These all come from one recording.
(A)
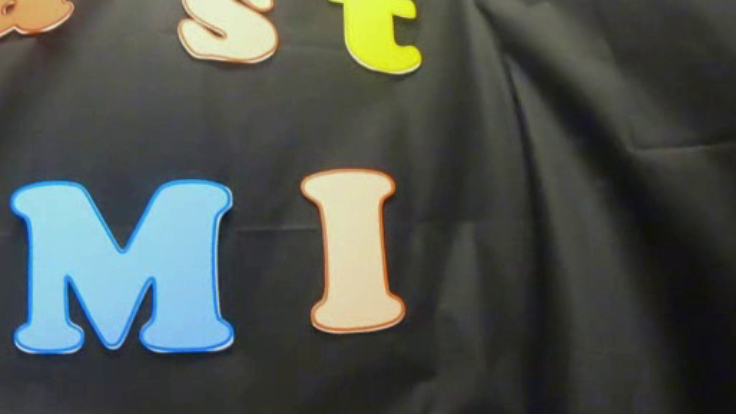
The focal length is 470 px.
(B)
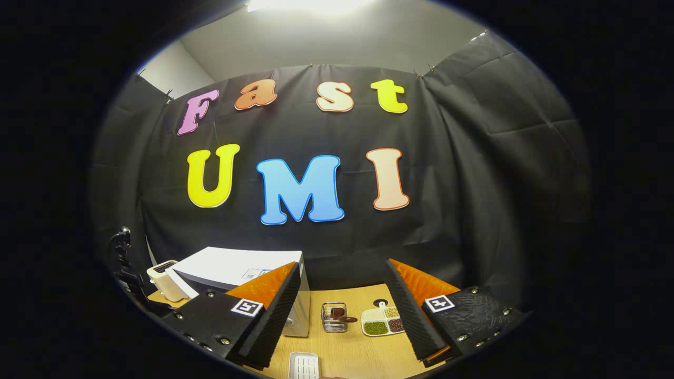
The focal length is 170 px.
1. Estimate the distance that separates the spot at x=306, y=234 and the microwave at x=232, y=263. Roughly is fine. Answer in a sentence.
The actual distance between the spot at x=306, y=234 and the microwave at x=232, y=263 is close to 329 mm.
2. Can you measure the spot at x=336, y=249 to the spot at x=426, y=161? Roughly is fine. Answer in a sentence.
As the crow flies, the spot at x=336, y=249 to the spot at x=426, y=161 is 617 mm.
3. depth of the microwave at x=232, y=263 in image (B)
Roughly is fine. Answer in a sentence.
The microwave at x=232, y=263 in image (B) is at a depth of 405 mm.
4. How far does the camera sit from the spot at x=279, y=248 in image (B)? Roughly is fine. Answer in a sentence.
The distance between the lens and the spot at x=279, y=248 in image (B) is 636 mm.
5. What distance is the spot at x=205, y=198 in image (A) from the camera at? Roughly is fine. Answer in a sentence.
The camera is separated from the spot at x=205, y=198 in image (A) by 677 mm.
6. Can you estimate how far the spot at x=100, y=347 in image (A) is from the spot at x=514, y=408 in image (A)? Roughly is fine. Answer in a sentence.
The actual distance between the spot at x=514, y=408 in image (A) and the spot at x=100, y=347 in image (A) is close to 757 mm.
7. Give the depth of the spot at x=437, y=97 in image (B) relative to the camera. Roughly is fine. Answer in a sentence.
The camera sees the spot at x=437, y=97 in image (B) at a depth of 685 mm.
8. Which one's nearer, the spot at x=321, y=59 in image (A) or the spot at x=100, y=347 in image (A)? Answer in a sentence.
For the spot at x=321, y=59 in image (A) versus the spot at x=100, y=347 in image (A), closer to the camera is the spot at x=100, y=347 in image (A).
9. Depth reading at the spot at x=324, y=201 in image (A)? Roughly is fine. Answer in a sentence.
The spot at x=324, y=201 in image (A) lies at roughly 763 mm from the camera.
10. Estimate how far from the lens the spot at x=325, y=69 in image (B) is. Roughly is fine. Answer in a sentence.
Relative to the camera, the spot at x=325, y=69 in image (B) sits at a depth of 699 mm.
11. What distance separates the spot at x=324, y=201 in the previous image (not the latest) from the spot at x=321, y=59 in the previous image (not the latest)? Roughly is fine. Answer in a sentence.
The Euclidean distance from the spot at x=324, y=201 in the previous image (not the latest) to the spot at x=321, y=59 in the previous image (not the latest) measures 312 mm.
